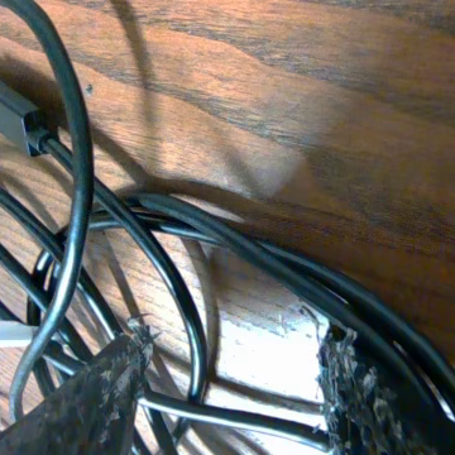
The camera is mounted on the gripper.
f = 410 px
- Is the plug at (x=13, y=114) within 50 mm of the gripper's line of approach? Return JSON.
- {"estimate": false}
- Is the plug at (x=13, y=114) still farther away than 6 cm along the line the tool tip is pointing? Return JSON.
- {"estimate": false}
